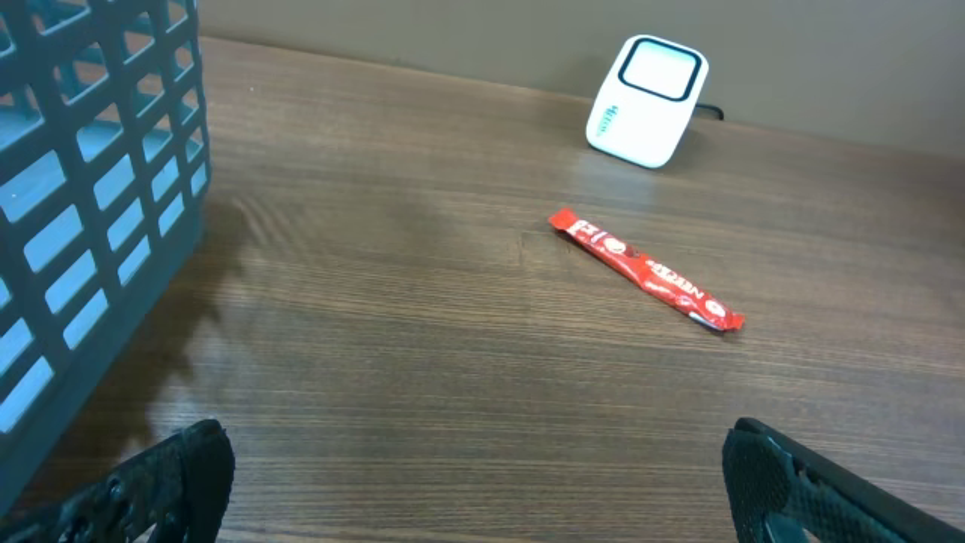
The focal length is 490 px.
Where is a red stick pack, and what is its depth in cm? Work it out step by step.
Position in the image: (655, 278)
Opposite edges: (553, 215), (737, 328)
Span in pixels = sqrt((737 - 553)**2 + (328 - 215)**2) = 216 px
Actual span ~ 15.6 cm
Depth = focal length * actual span / span in pixels = 490 * 15.6 / 216 = 35.4 cm
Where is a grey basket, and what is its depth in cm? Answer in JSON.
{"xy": [106, 163], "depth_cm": 19.2}
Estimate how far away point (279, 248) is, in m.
0.326
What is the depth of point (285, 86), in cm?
48.9
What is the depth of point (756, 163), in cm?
54.8
